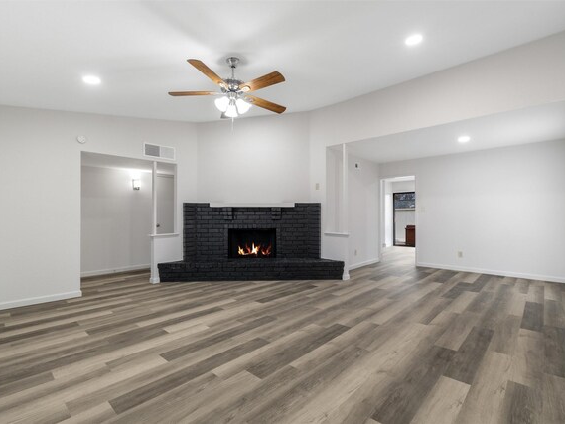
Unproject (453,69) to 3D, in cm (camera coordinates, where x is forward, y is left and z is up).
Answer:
(342, -216, 181)

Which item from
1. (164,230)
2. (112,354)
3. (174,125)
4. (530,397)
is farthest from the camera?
(164,230)

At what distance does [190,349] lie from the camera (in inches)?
92.6

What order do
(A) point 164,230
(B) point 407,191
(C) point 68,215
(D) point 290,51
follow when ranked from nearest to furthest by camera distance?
(D) point 290,51 < (C) point 68,215 < (A) point 164,230 < (B) point 407,191

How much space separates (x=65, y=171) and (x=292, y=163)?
356 cm

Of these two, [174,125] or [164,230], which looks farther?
[164,230]

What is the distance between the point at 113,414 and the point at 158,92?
3739 millimetres

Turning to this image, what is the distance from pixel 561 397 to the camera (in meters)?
1.62

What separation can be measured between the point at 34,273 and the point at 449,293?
5.77 m

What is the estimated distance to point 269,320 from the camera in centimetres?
293

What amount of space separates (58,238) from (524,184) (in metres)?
7.43

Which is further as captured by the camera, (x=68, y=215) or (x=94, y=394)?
(x=68, y=215)

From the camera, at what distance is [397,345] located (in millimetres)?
2320

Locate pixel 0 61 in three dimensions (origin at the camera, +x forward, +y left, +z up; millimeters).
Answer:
(2982, 2929, 1570)

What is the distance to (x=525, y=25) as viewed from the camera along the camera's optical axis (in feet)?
8.62

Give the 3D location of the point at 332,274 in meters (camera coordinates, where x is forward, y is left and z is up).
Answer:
(4.68, -0.85, -1.07)

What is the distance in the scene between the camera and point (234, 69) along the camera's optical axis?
3.40 metres

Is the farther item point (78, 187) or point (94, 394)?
point (78, 187)

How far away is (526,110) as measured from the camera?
303cm

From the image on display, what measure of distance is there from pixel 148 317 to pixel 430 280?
4211 mm

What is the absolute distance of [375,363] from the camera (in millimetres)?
2032

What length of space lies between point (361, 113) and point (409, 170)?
2.27 m

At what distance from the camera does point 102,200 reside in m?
5.72
